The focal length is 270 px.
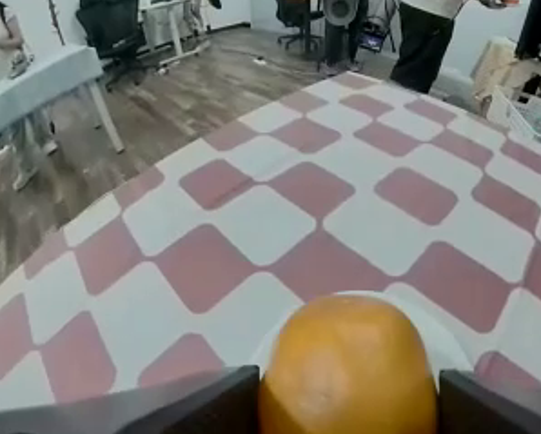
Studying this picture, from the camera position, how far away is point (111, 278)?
0.796 feet

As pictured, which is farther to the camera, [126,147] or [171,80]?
[171,80]

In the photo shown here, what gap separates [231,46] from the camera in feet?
8.761

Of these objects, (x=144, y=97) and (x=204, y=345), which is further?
(x=144, y=97)

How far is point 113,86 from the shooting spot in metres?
2.681

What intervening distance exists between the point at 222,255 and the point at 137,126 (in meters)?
2.143

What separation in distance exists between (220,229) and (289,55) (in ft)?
8.230

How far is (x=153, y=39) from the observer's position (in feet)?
10.842

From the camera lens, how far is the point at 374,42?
2274 millimetres

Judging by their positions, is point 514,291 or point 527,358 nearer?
point 527,358

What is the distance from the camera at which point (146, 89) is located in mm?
2394

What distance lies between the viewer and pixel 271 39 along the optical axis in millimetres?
2640

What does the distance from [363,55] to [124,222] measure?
250.5 centimetres

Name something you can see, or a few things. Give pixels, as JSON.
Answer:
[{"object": "round bun", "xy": [349, 391]}]

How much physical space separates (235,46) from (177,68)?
611 millimetres

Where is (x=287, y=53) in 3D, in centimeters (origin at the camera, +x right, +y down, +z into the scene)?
(9.6, -147.3, 233.9)

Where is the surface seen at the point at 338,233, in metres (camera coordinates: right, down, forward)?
(0.059, 0.014, 0.233)

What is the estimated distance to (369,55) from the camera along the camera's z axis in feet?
7.003
